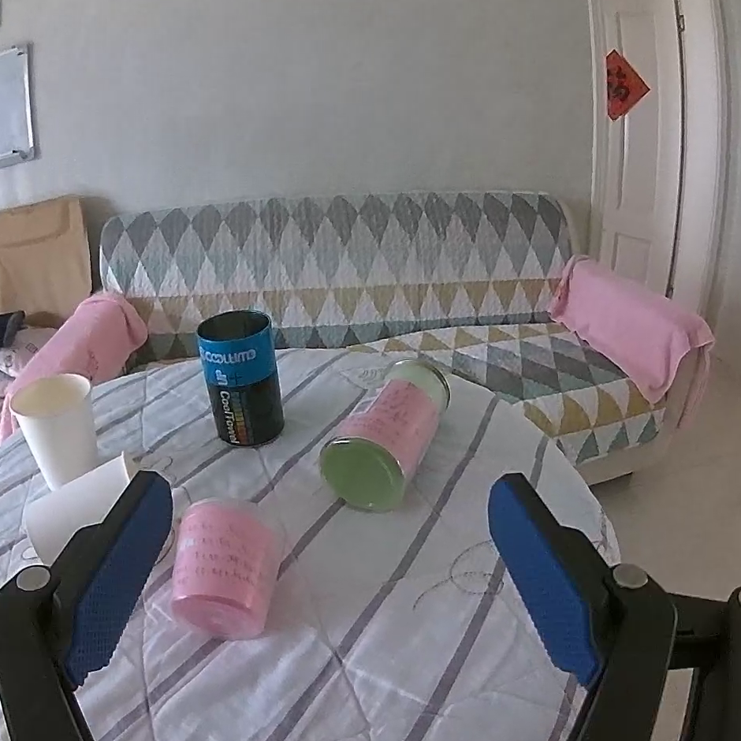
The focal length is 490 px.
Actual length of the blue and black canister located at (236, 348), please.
Approx. 12.2 cm
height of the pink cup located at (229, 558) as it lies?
Approx. 5.3 cm
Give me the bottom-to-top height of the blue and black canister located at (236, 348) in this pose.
Approx. 10.3 cm
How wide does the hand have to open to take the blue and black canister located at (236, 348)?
Approx. 6.0 cm
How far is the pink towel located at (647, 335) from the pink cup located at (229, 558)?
Approx. 129.4 cm
